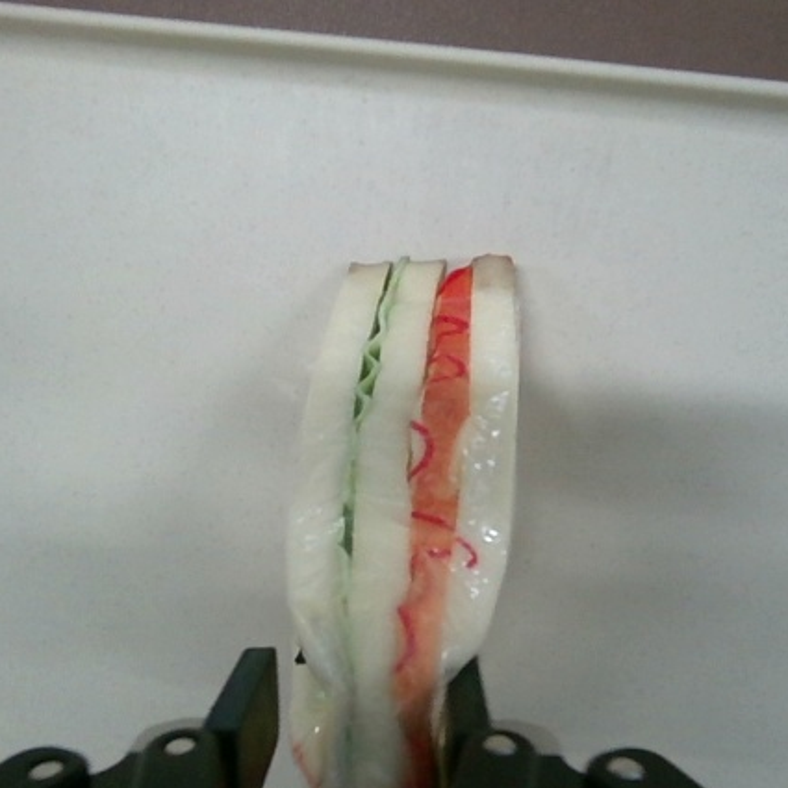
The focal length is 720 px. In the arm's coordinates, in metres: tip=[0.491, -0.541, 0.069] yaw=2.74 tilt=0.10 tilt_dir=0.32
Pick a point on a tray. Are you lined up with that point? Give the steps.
Tray: pixel (91, 221)
Where the gripper would land: (363, 684)
Error right in the picture ≈ -0.086 m
Error up in the picture ≈ 0.107 m
Picture right, in the arm's axes = (cos(yaw), sin(yaw)) = (cos(2.74), sin(2.74)) = (-0.920, 0.391)
Picture up, in the arm's axes = (-sin(yaw), cos(yaw)) = (-0.391, -0.920)
Move = error right × picture right + error up × picture up = -0.086 × (-0.920, 0.391) + 0.107 × (-0.391, -0.920) = (0.037, -0.132) m
New position = tip + move = (0.491, -0.541) + (0.037, -0.132) = (0.528, -0.673) m
Length of the move = √(0.037² + (-0.132)²) = 0.137 m
Lined up (within 0.02 m)? 0.137 ≥ 0.02, so no
